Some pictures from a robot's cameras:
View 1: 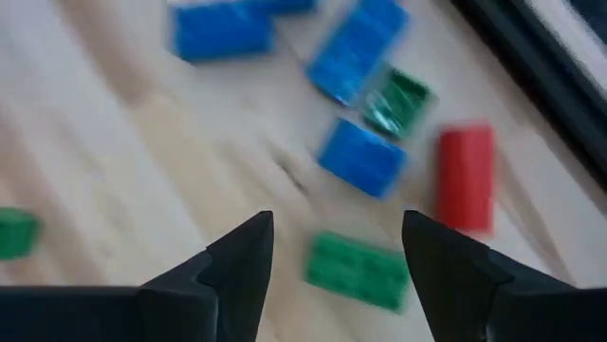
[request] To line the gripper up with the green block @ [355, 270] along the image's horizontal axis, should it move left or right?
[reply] right
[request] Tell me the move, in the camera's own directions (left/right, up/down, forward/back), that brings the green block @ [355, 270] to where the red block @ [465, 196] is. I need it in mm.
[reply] right 56 millimetres, up 46 millimetres, back 19 millimetres
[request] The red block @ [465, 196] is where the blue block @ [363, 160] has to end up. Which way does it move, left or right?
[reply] right
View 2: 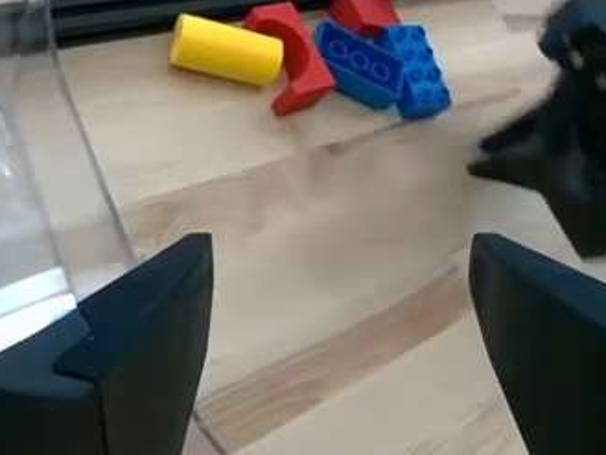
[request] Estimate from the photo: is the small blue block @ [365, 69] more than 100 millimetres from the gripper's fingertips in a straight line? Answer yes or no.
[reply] yes
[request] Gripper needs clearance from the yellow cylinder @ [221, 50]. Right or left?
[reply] right
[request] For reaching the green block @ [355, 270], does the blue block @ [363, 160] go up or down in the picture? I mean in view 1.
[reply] down
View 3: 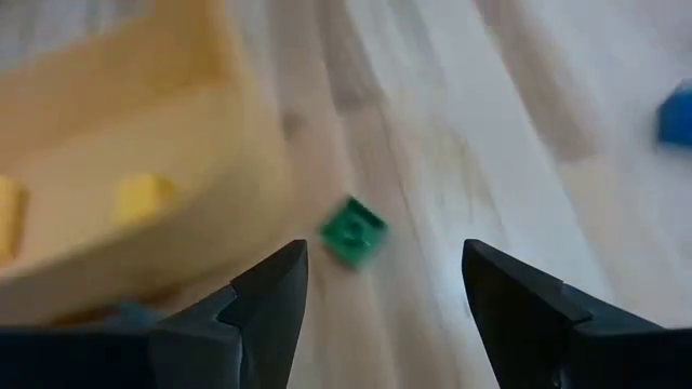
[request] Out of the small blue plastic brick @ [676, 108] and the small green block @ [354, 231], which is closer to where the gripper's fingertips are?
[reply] the small green block
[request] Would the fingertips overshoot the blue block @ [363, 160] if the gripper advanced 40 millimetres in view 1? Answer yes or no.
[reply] no
